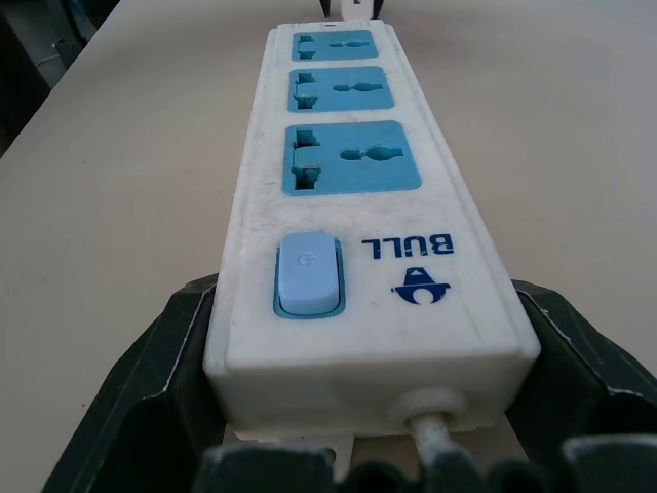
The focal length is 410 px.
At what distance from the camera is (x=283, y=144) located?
0.347 feet

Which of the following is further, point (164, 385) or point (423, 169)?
point (423, 169)

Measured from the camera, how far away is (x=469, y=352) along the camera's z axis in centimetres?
6.3

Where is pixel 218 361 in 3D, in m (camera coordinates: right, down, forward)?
(-0.017, 0.018, 0.064)

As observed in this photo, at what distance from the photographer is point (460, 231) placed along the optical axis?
8.0cm

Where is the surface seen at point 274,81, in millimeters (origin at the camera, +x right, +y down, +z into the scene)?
(-16, -55, 135)

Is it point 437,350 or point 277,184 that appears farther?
point 277,184

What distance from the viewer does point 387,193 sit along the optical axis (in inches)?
3.50

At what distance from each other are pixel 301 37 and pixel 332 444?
0.150m

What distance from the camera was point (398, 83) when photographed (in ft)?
0.431

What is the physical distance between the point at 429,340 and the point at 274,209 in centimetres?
4.2

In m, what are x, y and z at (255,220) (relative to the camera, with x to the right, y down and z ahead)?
(-0.014, -0.005, 0.084)

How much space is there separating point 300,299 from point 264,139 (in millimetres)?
58

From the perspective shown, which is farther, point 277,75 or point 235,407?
point 277,75

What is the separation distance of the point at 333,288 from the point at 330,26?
145mm

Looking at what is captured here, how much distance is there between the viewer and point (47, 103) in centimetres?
22.1

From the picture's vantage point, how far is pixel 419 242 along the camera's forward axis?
3.05 inches

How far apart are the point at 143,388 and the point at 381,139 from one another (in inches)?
3.13

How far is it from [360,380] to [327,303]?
0.044 ft

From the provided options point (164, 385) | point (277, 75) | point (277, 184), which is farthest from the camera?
point (277, 75)

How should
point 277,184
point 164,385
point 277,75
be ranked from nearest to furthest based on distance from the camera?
point 164,385 → point 277,184 → point 277,75

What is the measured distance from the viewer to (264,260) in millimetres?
76

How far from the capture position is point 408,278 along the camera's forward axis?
0.072 meters
